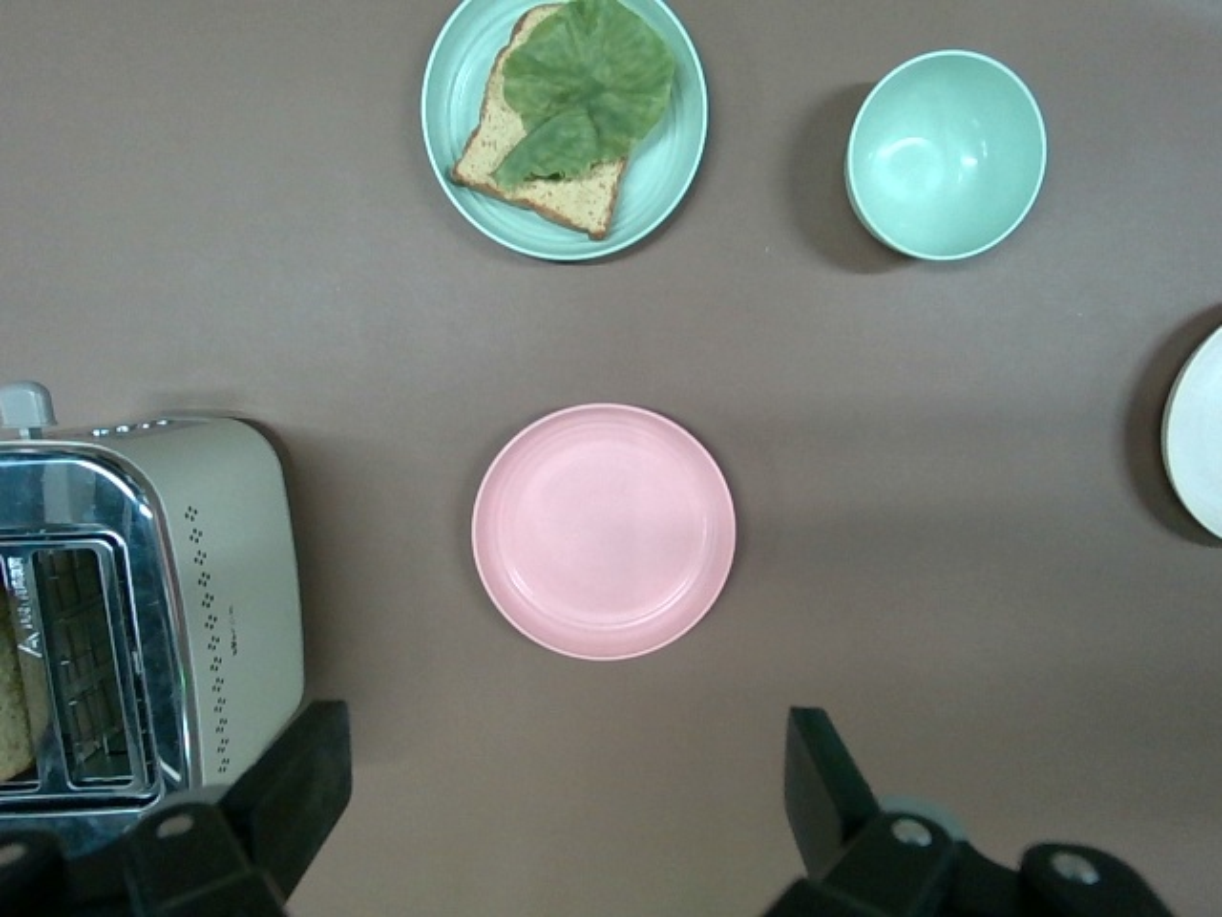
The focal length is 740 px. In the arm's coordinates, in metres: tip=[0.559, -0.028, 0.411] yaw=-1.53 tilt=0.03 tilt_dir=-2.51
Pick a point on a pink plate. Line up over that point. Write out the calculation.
Pink plate: at (604, 507)
Spot straight below the gripper: (594, 486)
Gap right in the image: about 0.007 m
Gap up in the image: about -0.015 m
Image right, in the arm's axes = (cos(yaw), sin(yaw)) = (cos(-1.53), sin(-1.53)) = (0.041, -0.999)
Image up, in the arm's axes = (-sin(yaw), cos(yaw)) = (0.999, 0.041)
Move = gap right * image right + gap up * image up = 0.007 * (0.041, -0.999) + (-0.015) * (0.999, 0.041) = (-0.015, -0.008) m
New position = tip + move = (0.559, -0.028) + (-0.015, -0.008) = (0.544, -0.036) m
Length of the move = sqrt((-0.015)^2 + (-0.008)^2) = 0.017 m
Lined up to begin with (within 0.02 m)? 0.017 < 0.02, so yes
